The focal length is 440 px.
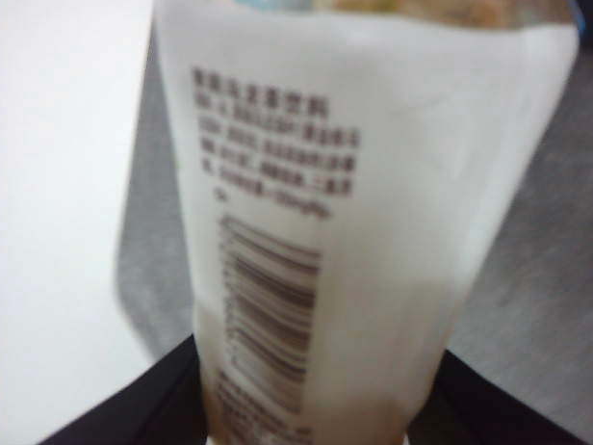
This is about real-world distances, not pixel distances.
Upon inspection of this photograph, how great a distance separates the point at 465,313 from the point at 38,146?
0.529 metres

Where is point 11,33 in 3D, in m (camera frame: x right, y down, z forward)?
(-0.304, -0.202, 0.472)

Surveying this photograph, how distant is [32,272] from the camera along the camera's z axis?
63.6 cm

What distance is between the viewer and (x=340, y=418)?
0.069 meters

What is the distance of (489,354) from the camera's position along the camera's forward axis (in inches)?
10.86

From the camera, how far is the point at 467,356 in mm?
287

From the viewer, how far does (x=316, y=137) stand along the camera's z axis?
0.095 metres

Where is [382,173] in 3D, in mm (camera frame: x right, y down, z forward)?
(25, -14, 128)

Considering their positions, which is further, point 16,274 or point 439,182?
point 16,274

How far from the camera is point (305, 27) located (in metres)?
0.116

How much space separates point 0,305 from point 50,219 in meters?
0.151

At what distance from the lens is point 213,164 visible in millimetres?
101

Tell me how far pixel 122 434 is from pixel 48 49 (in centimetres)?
54.8

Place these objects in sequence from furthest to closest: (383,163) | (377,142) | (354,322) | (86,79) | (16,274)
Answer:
(16,274) > (86,79) > (383,163) > (377,142) > (354,322)

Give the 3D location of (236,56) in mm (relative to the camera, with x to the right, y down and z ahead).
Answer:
(-24, -66, 175)

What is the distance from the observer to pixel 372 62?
0.357 feet

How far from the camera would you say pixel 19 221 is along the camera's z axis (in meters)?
0.588

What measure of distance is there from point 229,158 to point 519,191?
214 millimetres

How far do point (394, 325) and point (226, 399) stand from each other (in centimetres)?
3.8

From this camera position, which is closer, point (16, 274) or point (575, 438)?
point (575, 438)

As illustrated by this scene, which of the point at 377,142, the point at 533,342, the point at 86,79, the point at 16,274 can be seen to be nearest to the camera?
the point at 377,142

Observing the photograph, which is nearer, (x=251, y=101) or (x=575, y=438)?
(x=575, y=438)
